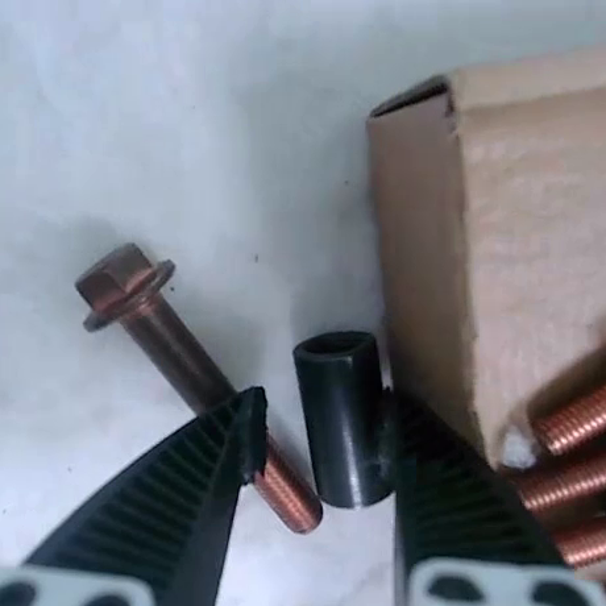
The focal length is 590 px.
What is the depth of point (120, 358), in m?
0.141
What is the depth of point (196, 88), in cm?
12.9
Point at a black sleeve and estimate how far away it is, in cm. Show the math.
Position in the image: (343, 419)
Opposite edges: (332, 332), (362, 505)
Apparent span = sqrt((362 - 332)**2 + (505 - 332)**2) = 176 px
True span ~ 4.3 cm
Depth = focal length * true span / apparent span = 590 * 4.3 / 176 = 14.4 cm
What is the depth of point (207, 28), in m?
0.126
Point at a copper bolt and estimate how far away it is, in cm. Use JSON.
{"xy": [186, 357], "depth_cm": 13.5}
